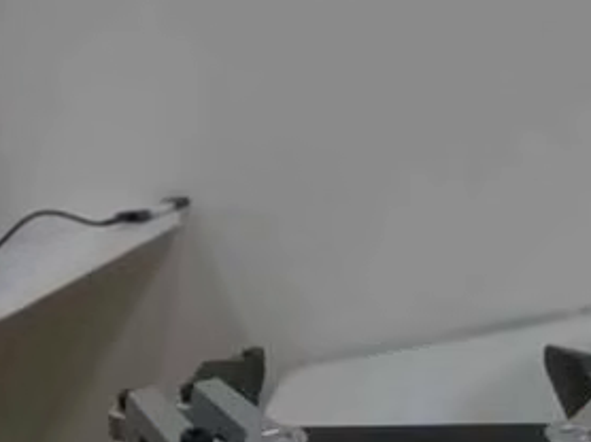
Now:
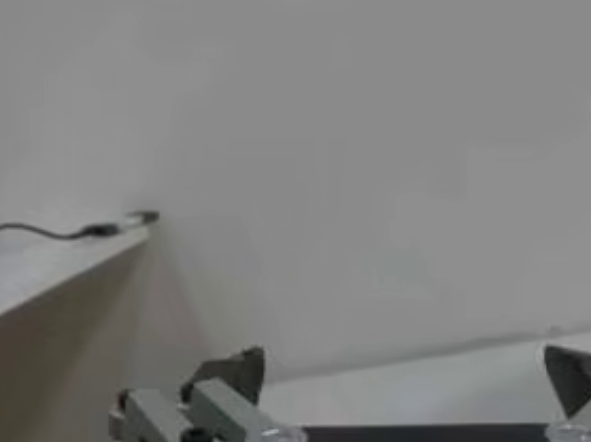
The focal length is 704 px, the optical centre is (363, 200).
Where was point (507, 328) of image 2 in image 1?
[539, 307]
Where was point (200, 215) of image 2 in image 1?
[230, 200]
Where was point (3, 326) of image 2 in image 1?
[38, 313]
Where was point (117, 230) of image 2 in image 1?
[150, 216]
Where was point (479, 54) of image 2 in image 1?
[508, 30]
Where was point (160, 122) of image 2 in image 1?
[188, 107]
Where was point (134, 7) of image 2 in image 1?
out of view
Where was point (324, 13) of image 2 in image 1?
out of view
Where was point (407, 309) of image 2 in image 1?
[438, 289]
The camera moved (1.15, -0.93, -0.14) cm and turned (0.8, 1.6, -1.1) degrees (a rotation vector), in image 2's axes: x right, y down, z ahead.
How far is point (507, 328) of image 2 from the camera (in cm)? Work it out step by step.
In image 1: (539, 307)
Lens distortion: small
With the camera's turn undone = (539, 307) rotated by (-0.8, -1.6, 1.1) degrees = (516, 320)
Disparity in x = 516 - 507 = 9 px, too small to triangulate
Depth by eye ~ 77.1 cm
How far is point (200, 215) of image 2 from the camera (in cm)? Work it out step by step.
In image 1: (230, 200)
Lens distortion: small
With the camera's turn undone = (230, 200) rotated by (-0.8, -1.6, 1.1) degrees = (209, 207)
Disparity in x = 209 - 200 = 9 px, too small to triangulate
Depth by eye ~ 79.9 cm
